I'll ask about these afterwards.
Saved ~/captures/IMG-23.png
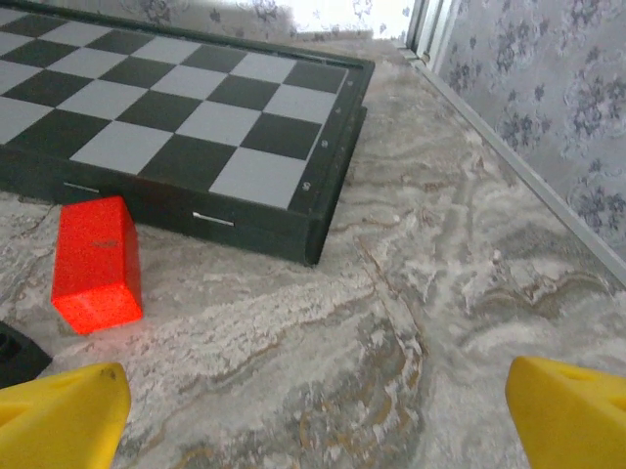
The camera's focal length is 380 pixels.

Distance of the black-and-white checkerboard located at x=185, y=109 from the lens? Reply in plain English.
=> The scene depth at the black-and-white checkerboard located at x=185, y=109 is 24.0 cm.
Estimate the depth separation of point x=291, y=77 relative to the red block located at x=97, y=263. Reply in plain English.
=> The front-to-back separation from the red block located at x=97, y=263 back to point x=291, y=77 is 10.7 cm.
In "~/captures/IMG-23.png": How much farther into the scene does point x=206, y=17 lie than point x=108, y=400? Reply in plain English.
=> With point x=108, y=400 set to zero depth, point x=206, y=17 sits at 33.1 cm.
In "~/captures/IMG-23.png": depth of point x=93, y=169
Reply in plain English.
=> The scene depth at point x=93, y=169 is 19.7 cm.
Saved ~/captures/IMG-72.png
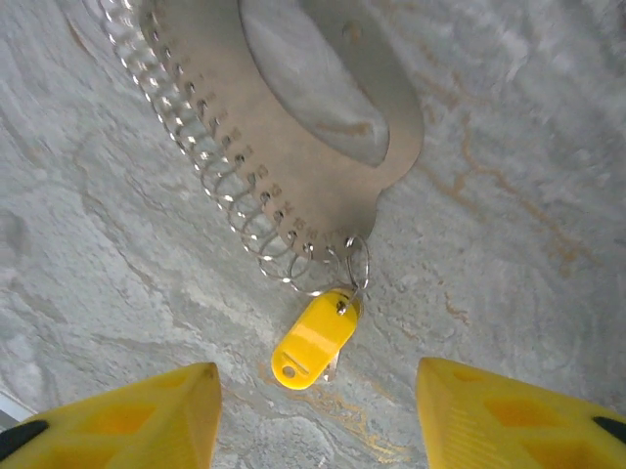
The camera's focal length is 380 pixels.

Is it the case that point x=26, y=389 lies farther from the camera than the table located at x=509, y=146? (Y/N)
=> Y.
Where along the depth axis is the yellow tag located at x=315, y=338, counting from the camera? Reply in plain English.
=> The depth of the yellow tag located at x=315, y=338 is 16.4 cm.
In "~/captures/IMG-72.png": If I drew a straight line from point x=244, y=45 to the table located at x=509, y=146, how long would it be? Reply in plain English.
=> In the real scene, point x=244, y=45 and the table located at x=509, y=146 are separated by 12.0 cm, point to point.
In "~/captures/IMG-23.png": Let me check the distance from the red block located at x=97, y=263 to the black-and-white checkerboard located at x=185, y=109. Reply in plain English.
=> The actual distance between the red block located at x=97, y=263 and the black-and-white checkerboard located at x=185, y=109 is close to 11.7 cm.
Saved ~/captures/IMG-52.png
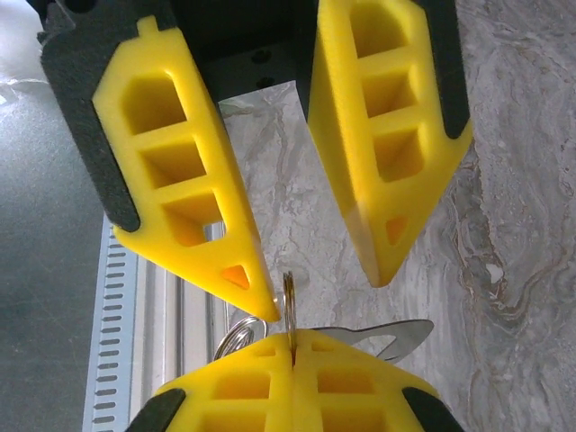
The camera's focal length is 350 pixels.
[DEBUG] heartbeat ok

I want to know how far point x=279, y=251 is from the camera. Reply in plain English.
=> From the lens, point x=279, y=251 is about 38.0 cm away.
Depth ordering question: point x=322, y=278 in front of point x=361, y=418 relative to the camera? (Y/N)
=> N.
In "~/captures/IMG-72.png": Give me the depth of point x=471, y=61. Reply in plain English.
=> The estimated depth of point x=471, y=61 from the camera is 15.3 cm.
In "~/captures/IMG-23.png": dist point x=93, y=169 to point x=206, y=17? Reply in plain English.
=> The distance from point x=93, y=169 to point x=206, y=17 is 30.2 cm.
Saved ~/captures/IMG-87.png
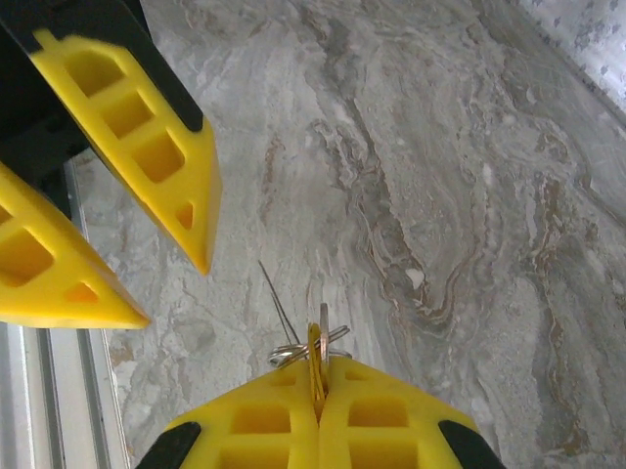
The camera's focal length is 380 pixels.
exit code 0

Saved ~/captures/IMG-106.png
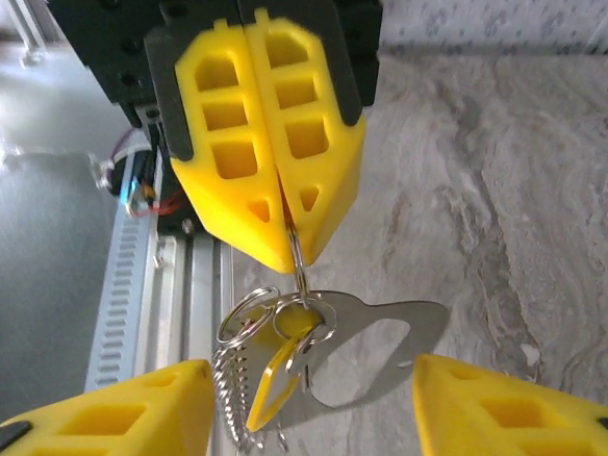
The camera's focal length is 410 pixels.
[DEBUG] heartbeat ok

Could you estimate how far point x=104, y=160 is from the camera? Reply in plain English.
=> Seen from the camera, point x=104, y=160 lies at a depth of 51.3 cm.
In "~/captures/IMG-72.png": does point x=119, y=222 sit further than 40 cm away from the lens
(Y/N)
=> N.
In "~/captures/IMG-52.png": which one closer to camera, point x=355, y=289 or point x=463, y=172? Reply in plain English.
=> Comparing how far point x=355, y=289 and point x=463, y=172 are from the camera, the nearer is point x=355, y=289.
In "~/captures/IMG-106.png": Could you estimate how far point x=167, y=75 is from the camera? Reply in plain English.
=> The picture puts point x=167, y=75 at a depth of 10.4 cm.
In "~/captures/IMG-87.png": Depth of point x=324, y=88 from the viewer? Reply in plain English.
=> The depth of point x=324, y=88 is 49.9 cm.
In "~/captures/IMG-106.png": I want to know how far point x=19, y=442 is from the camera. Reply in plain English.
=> Point x=19, y=442 is at a depth of 6.1 cm.
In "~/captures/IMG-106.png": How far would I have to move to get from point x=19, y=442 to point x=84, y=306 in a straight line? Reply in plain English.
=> The segment joining point x=19, y=442 and point x=84, y=306 has a length of 38.7 cm.
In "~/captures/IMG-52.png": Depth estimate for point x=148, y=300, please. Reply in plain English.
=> Point x=148, y=300 is at a depth of 35.3 cm.
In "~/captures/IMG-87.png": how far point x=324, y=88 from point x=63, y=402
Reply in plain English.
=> Point x=63, y=402 lies at a distance from point x=324, y=88 of about 43.6 cm.
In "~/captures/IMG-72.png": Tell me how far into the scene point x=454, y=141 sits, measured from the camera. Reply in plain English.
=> The camera is separated from point x=454, y=141 by 15.6 cm.
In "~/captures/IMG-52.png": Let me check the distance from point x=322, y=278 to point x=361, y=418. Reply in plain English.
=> The estimated distance from point x=361, y=418 to point x=322, y=278 is 31.3 cm.
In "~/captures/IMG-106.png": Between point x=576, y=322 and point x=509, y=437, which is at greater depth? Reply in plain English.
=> Of the pair point x=576, y=322 and point x=509, y=437, the one farther out is point x=576, y=322.
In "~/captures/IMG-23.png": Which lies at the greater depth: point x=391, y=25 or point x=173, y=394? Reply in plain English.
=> Between point x=173, y=394 and point x=391, y=25, the one that lies farther from the camera is point x=391, y=25.
